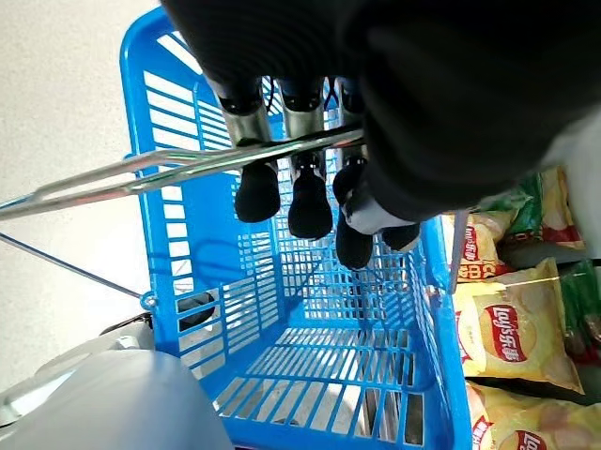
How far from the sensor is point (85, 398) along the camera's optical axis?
0.170 metres

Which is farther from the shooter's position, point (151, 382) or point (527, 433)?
point (527, 433)

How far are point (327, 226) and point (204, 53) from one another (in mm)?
86

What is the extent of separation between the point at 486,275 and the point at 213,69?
566mm

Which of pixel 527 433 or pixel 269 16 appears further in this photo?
pixel 527 433

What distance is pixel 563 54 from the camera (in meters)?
0.043

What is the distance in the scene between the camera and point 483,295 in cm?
49.9

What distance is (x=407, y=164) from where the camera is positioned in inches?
2.74

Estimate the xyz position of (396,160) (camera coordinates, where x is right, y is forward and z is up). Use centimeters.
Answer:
(2.2, 7.1, 2.0)

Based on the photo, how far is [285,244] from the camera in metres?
0.507

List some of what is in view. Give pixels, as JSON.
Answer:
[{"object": "empty blue basket", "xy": [189, 282]}]

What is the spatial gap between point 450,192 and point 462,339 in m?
0.503

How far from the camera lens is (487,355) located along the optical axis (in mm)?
470

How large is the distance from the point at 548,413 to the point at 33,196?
26.53 inches

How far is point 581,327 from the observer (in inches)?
17.68

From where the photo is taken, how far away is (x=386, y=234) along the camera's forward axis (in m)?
0.141

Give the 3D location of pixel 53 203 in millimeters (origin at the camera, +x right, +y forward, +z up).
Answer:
(-127, 147, 19)

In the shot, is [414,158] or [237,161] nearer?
[414,158]
